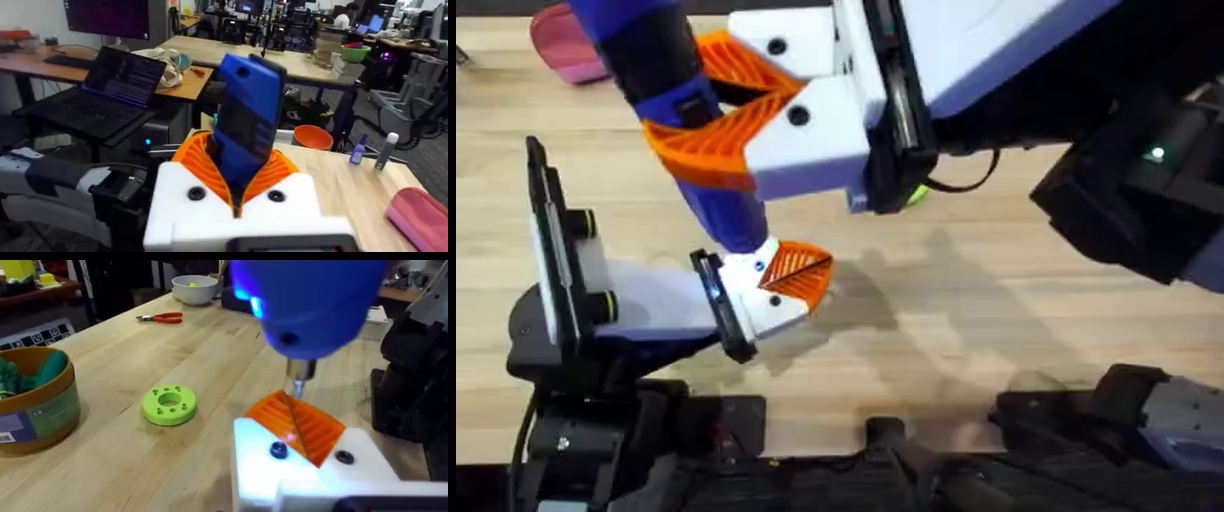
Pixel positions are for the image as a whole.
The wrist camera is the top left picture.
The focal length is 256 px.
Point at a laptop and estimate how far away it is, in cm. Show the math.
Location: (120, 88)
Edges: (116, 99), (130, 52)
Apparent size = sqrt((130 - 116)^2 + (99 - 52)^2) = 49 px
Actual size ≈ 20.4 cm
Depth = focal length * actual size / apparent size = 256 * 20.4 / 49 = 106.6 cm
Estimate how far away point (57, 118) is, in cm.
85.1
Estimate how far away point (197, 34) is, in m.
4.156
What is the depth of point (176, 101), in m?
1.421
